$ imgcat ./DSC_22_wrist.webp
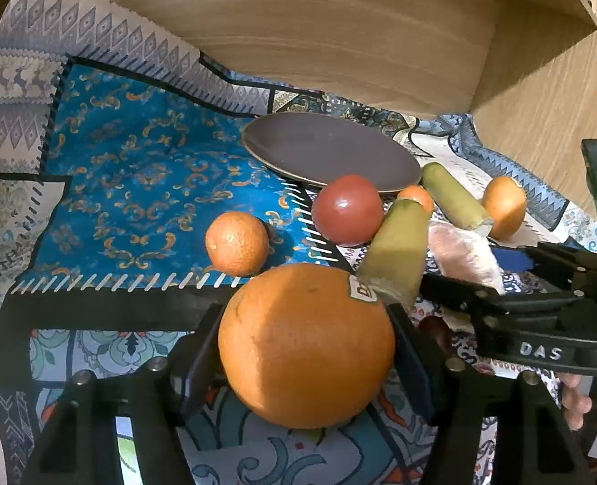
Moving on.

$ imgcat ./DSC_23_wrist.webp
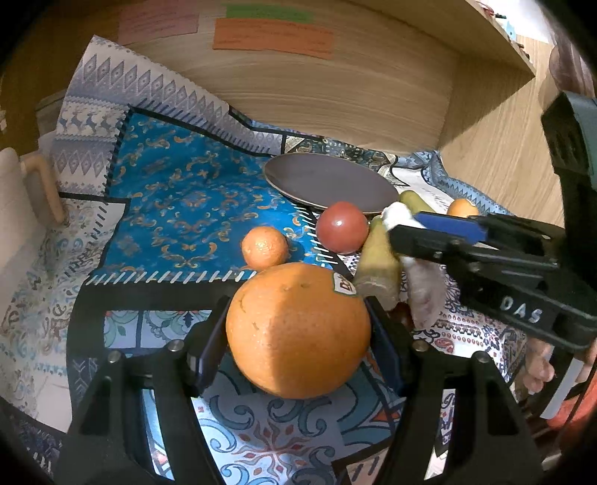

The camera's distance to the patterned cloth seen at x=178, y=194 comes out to 25.2 centimeters.
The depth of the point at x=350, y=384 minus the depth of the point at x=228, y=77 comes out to -18.2 centimeters.
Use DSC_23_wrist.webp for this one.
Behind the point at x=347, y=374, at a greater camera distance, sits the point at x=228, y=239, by 13.2 centimeters.
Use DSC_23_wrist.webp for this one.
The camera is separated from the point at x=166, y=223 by 21.2 centimeters.
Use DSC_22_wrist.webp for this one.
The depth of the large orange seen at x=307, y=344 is 7.6 centimeters.
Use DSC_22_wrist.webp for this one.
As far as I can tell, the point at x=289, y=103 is 34.8 centimeters from the camera.
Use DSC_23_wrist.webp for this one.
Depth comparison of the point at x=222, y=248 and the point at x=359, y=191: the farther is the point at x=359, y=191.
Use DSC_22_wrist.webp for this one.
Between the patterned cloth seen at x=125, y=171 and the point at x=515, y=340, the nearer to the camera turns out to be the point at x=515, y=340.
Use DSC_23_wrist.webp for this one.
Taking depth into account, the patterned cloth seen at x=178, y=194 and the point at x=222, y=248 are 11.4 centimeters apart.
